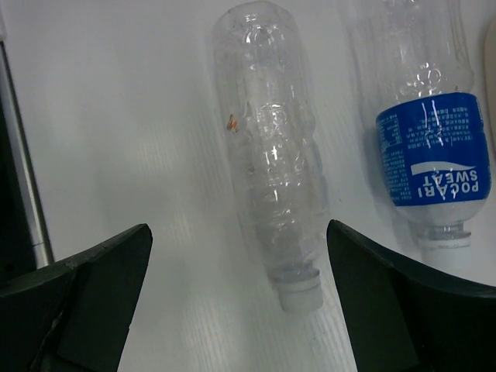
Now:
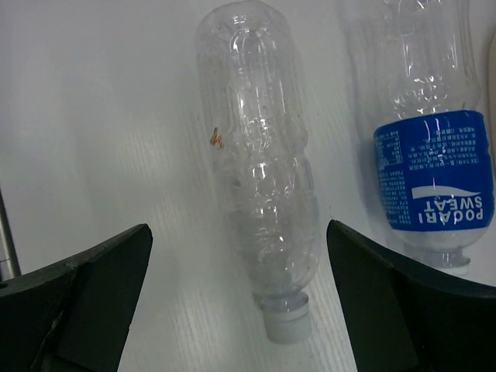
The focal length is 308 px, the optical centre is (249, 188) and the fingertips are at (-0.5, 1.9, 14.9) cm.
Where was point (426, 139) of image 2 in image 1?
[423, 119]
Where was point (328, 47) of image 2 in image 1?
[331, 42]
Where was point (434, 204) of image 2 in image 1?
[432, 179]
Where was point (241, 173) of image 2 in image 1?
[255, 153]
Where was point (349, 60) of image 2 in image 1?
[352, 55]
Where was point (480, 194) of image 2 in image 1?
[475, 168]
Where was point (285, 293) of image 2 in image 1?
[297, 265]
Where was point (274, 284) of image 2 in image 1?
[287, 255]
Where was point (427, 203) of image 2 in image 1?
[425, 178]
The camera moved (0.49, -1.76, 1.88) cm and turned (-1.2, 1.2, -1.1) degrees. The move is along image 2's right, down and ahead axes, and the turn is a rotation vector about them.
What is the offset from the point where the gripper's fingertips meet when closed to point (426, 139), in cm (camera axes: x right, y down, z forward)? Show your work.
Same point in image 1: (423, 119)
Lens distortion: small
Without the rotation = (423, 119) rotated by (1.2, -1.2, 1.1) degrees = (417, 116)
Shift in y = 116 - 139 = -23 px
Pixels from centre = 116 - 188 = -72 px
Depth = (focal length * move down - pixels from centre * move ahead) / shift = (308 * (-1.76) - (-72) * 1.88) / (-23) = (-542.08 - (-135.36)) / (-23) = -406.72 / (-23) = 17.7 cm
Right of the camera ≈ 10.3 cm
Down from the camera ≈ -2.9 cm
From the fingertips = (right, down, depth) - fingertips = (10.3, -2.9, 17.7) - (-0.5, 1.9, 14.9) = (10.8, -4.8, 2.8) cm
Between the fingers? no
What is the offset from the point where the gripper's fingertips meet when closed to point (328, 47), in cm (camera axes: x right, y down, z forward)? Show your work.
Same point in image 1: (331, 42)
Lens distortion: small
Without the rotation = (331, 42) rotated by (1.2, -1.2, 1.1) degrees = (328, 36)
Shift in y = 36 - 47 = -11 px
Pixels from centre = 36 - 188 = -152 px
Depth = (focal length * move down - pixels from centre * move ahead) / shift = (308 * (-1.76) - (-152) * 1.88) / (-11) = (-542.08 - (-285.76)) / (-11) = -256.32 / (-11) = 23.3 cm
Right of the camera = (x - centre x) * depth / focal length = (328 - 249) * 23.3 / 308 = 6.0 cm
Down from the camera = (y - centre y) * depth / focal length = (47 - 188) * 23.3 / 308 = -10.7 cm
From the fingertips = (right, down, depth) - fingertips = (6.0, -10.7, 23.3) - (-0.5, 1.9, 14.9) = (6.5, -12.6, 8.4) cm
Between the fingers? no
